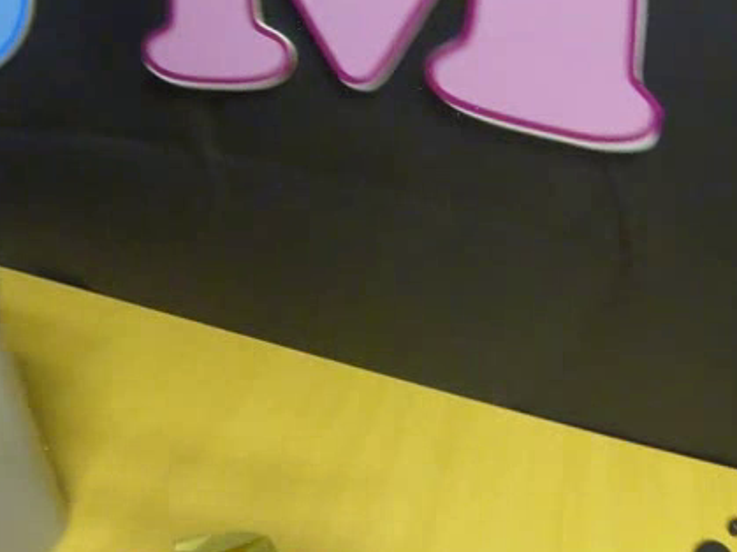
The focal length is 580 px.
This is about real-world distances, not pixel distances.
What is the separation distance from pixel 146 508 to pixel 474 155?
1.264ft

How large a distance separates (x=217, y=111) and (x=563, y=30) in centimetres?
25.0

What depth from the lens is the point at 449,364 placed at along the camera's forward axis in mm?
520

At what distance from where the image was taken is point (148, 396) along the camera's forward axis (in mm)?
489

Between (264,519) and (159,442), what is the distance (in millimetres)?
127

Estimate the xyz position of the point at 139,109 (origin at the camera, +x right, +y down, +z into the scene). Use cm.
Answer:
(-16.7, -15.3, 39.6)

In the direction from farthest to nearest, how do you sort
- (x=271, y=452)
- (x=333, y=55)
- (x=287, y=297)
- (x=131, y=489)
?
1. (x=287, y=297)
2. (x=271, y=452)
3. (x=131, y=489)
4. (x=333, y=55)

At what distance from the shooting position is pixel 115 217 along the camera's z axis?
489 mm

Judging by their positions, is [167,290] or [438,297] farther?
[167,290]

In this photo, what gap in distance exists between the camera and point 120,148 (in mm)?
426

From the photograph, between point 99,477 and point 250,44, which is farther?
point 99,477

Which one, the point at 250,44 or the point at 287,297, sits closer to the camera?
the point at 250,44

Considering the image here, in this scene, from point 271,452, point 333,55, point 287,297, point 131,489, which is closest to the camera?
point 333,55

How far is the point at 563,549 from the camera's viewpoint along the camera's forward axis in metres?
0.41

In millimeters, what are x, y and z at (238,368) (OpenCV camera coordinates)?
(-130, 105, 547)

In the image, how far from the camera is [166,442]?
0.44 metres

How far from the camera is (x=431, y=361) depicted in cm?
52.3

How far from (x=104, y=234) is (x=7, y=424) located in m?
0.30

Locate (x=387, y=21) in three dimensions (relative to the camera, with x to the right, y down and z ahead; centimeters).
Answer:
(2.3, -17.8, 31.8)

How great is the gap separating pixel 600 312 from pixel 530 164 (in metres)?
0.15

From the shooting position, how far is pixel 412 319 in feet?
1.61

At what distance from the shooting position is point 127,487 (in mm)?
393

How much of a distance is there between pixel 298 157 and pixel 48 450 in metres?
0.35
